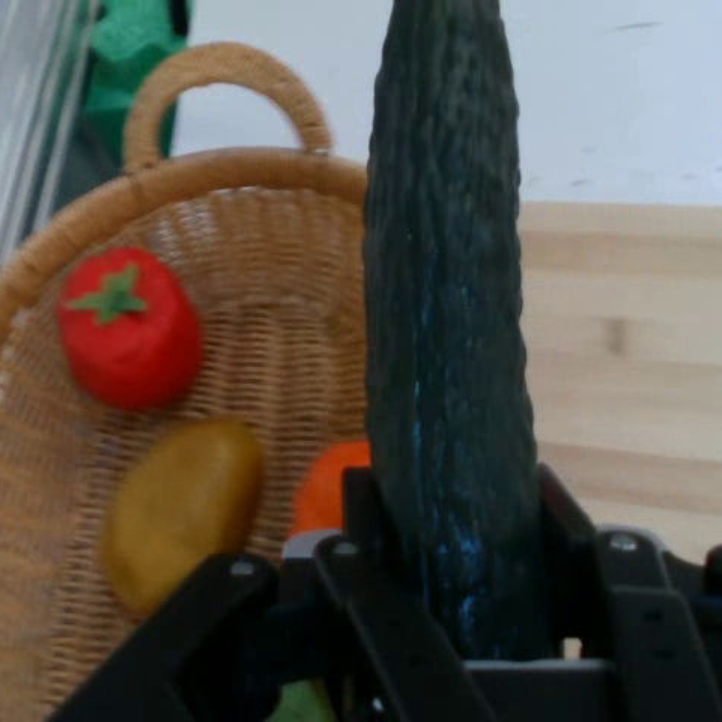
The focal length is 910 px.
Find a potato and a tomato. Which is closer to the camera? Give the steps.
Potato: pixel (184, 507), depth ~ 37.6 cm
Tomato: pixel (127, 327), depth ~ 41.8 cm
Depths: 37.6 < 41.8
Closer to the camera: potato
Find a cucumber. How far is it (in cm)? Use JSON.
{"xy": [447, 330], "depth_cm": 15.4}
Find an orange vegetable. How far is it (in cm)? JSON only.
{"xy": [330, 485], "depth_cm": 35.1}
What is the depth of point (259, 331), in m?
0.48
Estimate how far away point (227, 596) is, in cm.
12.6
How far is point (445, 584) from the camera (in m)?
0.14
